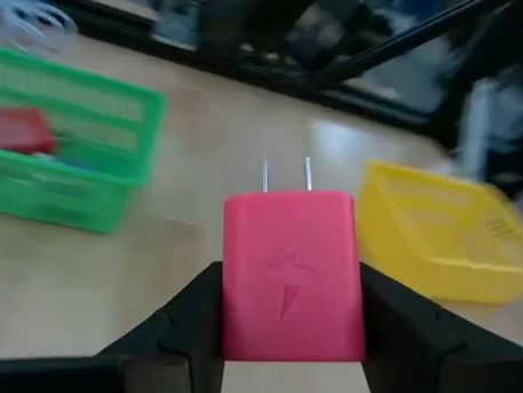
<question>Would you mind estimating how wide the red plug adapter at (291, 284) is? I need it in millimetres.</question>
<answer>About 31 millimetres</answer>
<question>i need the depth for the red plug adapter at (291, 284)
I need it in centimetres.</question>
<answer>About 8.3 centimetres</answer>
